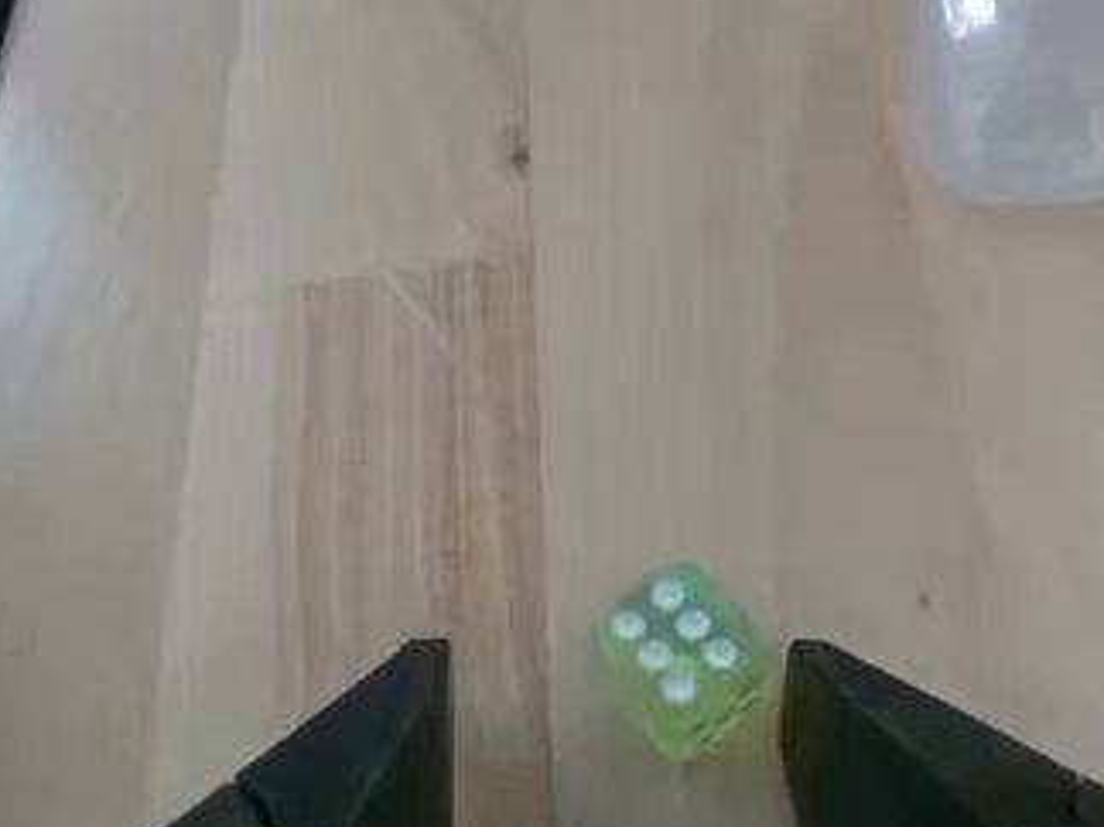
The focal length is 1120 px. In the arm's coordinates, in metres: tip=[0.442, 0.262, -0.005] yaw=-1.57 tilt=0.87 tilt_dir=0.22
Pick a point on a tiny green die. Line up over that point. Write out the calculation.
Tiny green die: pixel (685, 661)
Spot straight below the gripper: (641, 695)
Gap right in the picture ~ 0.005 m
Gap up in the picture ~ 0.003 m
Picture right, in the arm's axes = (cos(yaw), sin(yaw)) = (cos(-1.57), sin(-1.57)) = (0.001, -1.000)
Picture up, in the arm's axes = (-sin(yaw), cos(yaw)) = (1.000, 0.001)
Move = gap right * picture right + gap up * picture up = 0.005 * (0.001, -1.000) + 0.003 * (1.000, 0.001) = (0.003, -0.005) m
Target = tip + move = (0.442, 0.262) + (0.003, -0.005) = (0.445, 0.257) m
Distance to move = sqrt(0.003**2 + (-0.005)**2) = 0.006 m
Lined up before moving (within 0.02 m)? 0.006 < 0.02, so yes
